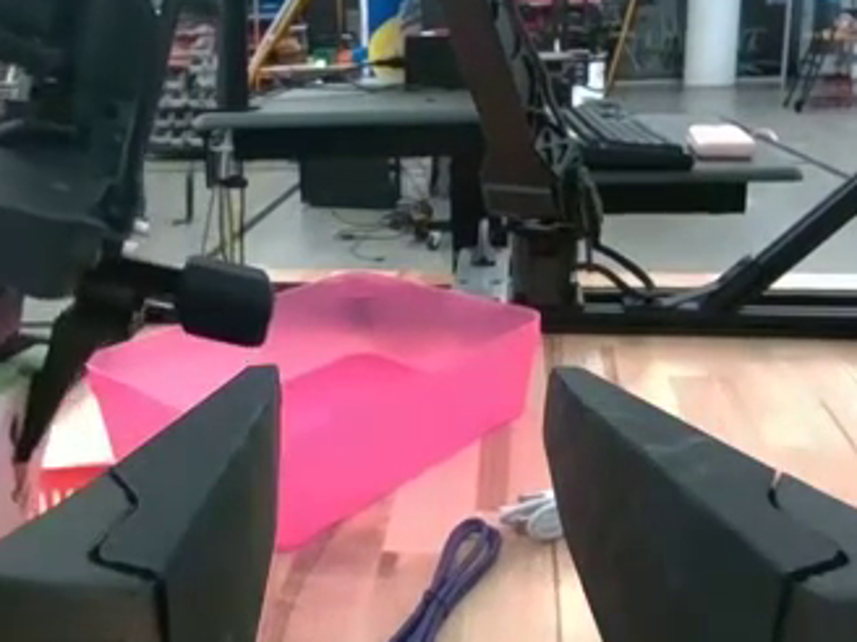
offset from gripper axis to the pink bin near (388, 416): 16 millimetres to the right, 198 millimetres down.
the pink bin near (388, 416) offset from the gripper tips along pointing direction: 327 millimetres.
